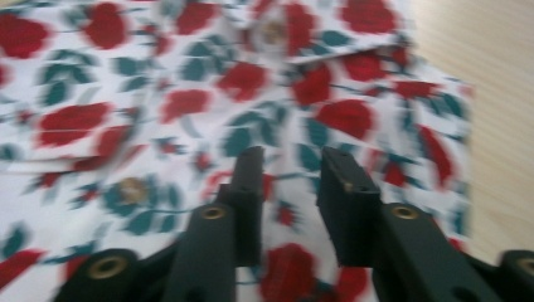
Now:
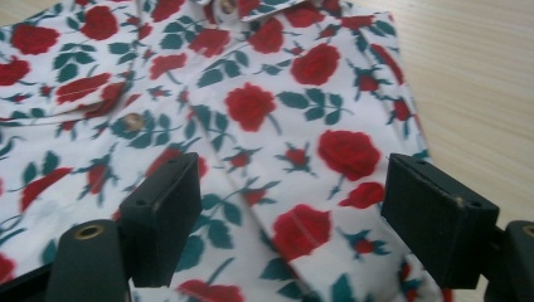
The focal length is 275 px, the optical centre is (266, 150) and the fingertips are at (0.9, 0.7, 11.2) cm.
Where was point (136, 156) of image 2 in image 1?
[132, 246]
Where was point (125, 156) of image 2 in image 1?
[117, 245]
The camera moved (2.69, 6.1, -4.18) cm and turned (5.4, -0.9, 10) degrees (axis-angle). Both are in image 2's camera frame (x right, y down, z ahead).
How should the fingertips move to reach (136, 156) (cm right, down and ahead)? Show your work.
In image 1: (132, 246)
Lens distortion: small
Corrected for the turn = (132, 246) rotated by (-5.4, 0.9, -10) degrees = (153, 298)
Parallax in y = 298 - 156 = 142 px
Pixels from centre = 298 - 150 = 148 px
Depth = (focal length * move down - pixels from centre * move ahead) / parallax = (275 * 6.1 - 148 * (-4.18)) / 142 = (1677.5 - (-618.64)) / 142 = 2296.14 / 142 = 16.2 cm
Right of the camera = (x - centre x) * depth / focal length = (136 - 266) * 16.2 / 275 = -7.7 cm
Down from the camera = (y - centre y) * depth / focal length = (156 - 150) * 16.2 / 275 = 0.4 cm
Offset = (right, down, depth) - fingertips = (-7.7, 0.4, 16.2) - (0.9, 0.7, 11.2) = (-8.6, -0.3, 5.0) cm
Would the fingertips close on that exact spot? no
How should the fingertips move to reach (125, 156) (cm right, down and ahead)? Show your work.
In image 1: (117, 245)
Lens distortion: small
Corrected for the turn = (117, 245) rotated by (-5.4, 0.9, -10) degrees = (138, 299)
Parallax in y = 299 - 156 = 143 px
Pixels from centre = 299 - 150 = 149 px
Depth = (focal length * move down - pixels from centre * move ahead) / parallax = (275 * 6.1 - 149 * (-4.18)) / 143 = (1677.5 - (-622.82)) / 143 = 2300.32 / 143 = 16.1 cm
Right of the camera = (x - centre x) * depth / focal length = (125 - 266) * 16.1 / 275 = -8.3 cm
Down from the camera = (y - centre y) * depth / focal length = (156 - 150) * 16.1 / 275 = 0.4 cm
Offset = (right, down, depth) - fingertips = (-8.3, 0.4, 16.1) - (0.9, 0.7, 11.2) = (-9.2, -0.3, 4.9) cm
Would the fingertips close on that exact spot? no
